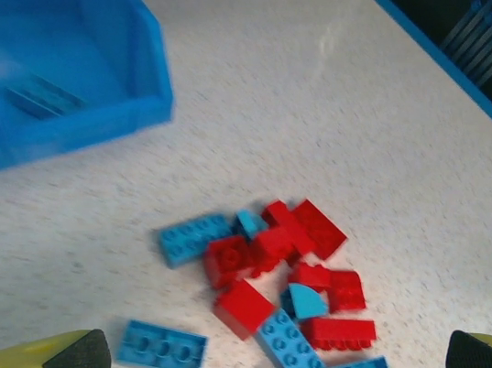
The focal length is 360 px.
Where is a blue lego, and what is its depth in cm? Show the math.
Position in the image: (151, 347)
Endpoints: (122, 340), (203, 359)
Span in the image = sqrt((203 - 122)^2 + (359 - 340)^2) = 83 px
True span: about 6.3 cm
Depth = focal length * true span / span in the image = 360 * 6.3 / 83 = 27.3 cm
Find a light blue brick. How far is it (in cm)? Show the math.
Position in the image: (296, 361)
Endpoints: (274, 362), (305, 338)
Span in the image = sqrt((305 - 274)^2 + (362 - 338)^2) = 39 px
True span: about 3.3 cm
Depth = focal length * true span / span in the image = 360 * 3.3 / 39 = 30.5 cm
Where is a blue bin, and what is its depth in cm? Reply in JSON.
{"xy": [74, 75], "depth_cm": 39.3}
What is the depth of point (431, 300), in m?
0.41
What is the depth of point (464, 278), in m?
0.44
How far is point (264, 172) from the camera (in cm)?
42.0
